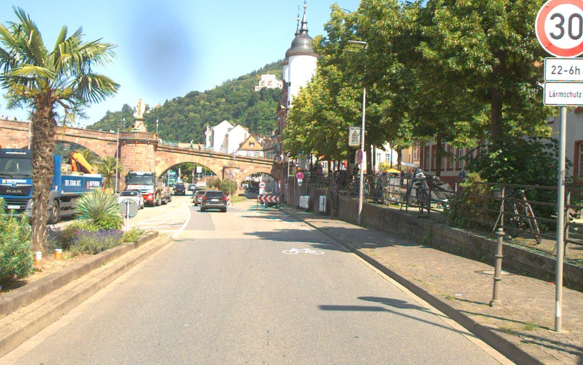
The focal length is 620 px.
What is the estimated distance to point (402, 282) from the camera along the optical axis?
33.6ft

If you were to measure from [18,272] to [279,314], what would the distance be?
3.18m

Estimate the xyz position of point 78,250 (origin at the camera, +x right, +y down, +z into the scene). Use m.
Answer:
(-3.87, 1.18, 11.08)

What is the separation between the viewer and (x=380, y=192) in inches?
997

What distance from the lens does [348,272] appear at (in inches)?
442

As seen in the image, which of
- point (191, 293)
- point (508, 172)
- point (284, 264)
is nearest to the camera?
point (191, 293)

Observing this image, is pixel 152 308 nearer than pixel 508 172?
Yes

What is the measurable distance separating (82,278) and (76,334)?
287 cm

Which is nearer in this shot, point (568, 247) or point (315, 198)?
point (568, 247)

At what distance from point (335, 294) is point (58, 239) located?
6099 millimetres

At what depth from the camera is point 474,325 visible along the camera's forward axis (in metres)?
6.77

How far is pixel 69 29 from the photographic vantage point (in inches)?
398

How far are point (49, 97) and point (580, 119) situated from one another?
3182cm

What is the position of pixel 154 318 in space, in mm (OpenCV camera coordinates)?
(-1591, 1506, 7114)

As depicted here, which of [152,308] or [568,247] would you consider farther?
[568,247]

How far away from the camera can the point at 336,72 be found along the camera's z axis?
29.5 metres

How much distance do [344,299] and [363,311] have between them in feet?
2.69

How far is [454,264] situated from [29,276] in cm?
751

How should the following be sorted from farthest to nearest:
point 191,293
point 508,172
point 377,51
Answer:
point 377,51
point 508,172
point 191,293

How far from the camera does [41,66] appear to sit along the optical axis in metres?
9.89

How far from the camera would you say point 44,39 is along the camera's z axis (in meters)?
10.1

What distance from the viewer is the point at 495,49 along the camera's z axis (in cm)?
1227

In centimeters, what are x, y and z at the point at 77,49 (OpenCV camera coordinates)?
(-363, -216, 1037)
